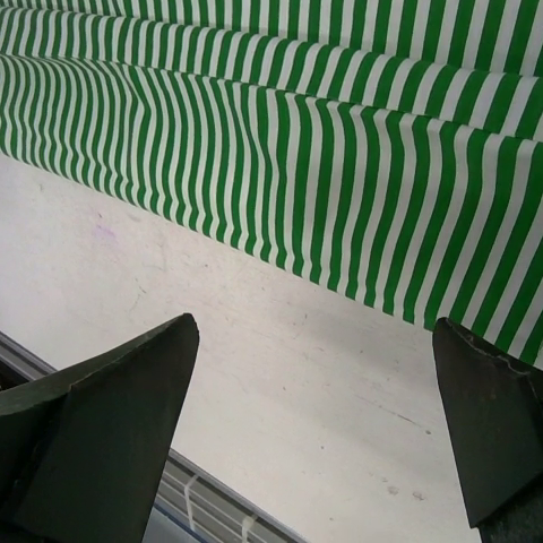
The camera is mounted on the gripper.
how much do we shift the wrist sideways to center the fingers on the striped fabric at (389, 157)
A rough figure will do. Write numbers in words. right: three centimetres
Along the approach direction, how far is the striped fabric past the fingertips? A rough figure will do. Write numbers in words. six centimetres
